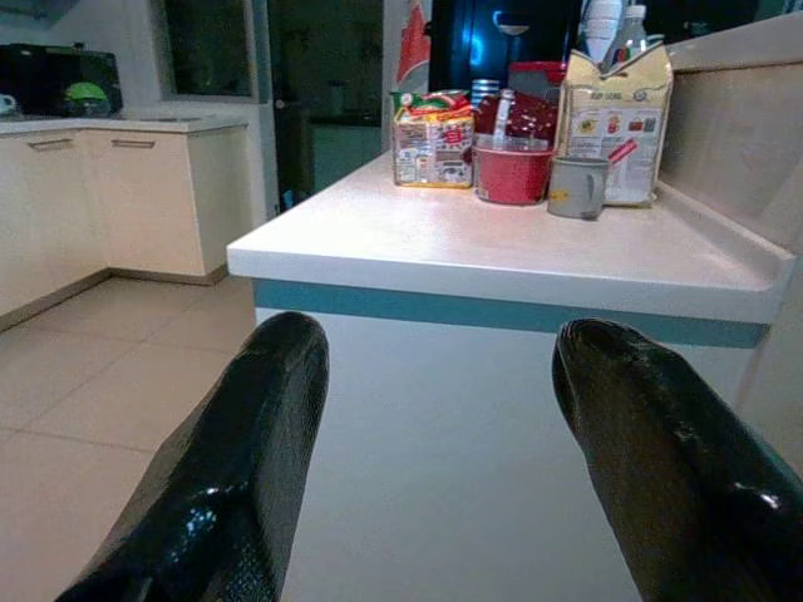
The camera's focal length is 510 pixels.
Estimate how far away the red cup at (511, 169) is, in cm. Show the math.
True size ≈ 8.1 cm
Edge pixels: (510, 203), (513, 150)
Size in pixels = sqrt((513 - 510)^2 + (203 - 150)^2) = 53 px
Distance from the camera = focal length * true size / size in pixels = 510 * 8.1 / 53 = 77.9 cm
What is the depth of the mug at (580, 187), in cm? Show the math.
True size ≈ 7.3 cm
Edge pixels: (551, 184), (603, 190)
Size in pixels = sqrt((603 - 551)^2 + (190 - 184)^2) = 52 px
Distance from the camera = focal length * true size / size in pixels = 510 * 7.3 / 52 = 71.6 cm
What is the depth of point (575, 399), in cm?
9.6
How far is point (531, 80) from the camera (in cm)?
92.2
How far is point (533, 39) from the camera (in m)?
0.954
